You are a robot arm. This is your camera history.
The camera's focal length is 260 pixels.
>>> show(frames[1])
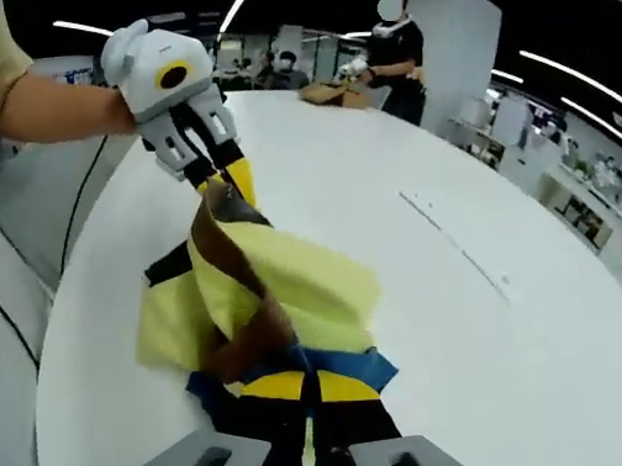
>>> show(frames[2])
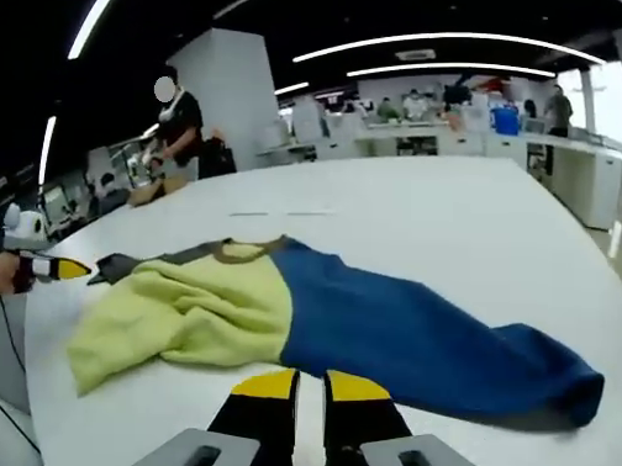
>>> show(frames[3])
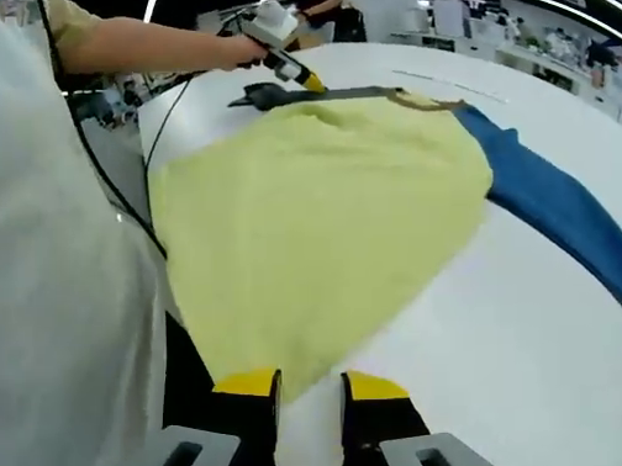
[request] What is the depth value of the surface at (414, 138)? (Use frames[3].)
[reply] 26.1 centimeters.
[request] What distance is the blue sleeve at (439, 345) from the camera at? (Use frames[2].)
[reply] It's roughly 17.0 centimeters from the lens.
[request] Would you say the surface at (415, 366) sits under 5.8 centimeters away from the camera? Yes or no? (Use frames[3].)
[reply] No
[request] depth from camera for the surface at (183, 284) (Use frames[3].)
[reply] The camera is 17.6 centimeters from the surface at (183, 284).
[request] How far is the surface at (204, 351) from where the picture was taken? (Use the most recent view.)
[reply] Maybe 13.8 centimeters.
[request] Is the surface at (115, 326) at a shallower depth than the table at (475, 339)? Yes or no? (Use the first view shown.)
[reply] Yes
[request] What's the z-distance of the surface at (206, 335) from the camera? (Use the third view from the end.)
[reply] That's 17.9 centimeters.
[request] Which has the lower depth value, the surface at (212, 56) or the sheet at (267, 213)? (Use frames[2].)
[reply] The sheet at (267, 213) is closer.
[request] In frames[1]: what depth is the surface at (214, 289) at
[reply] Roughly 14.1 centimeters from the viewpoint.
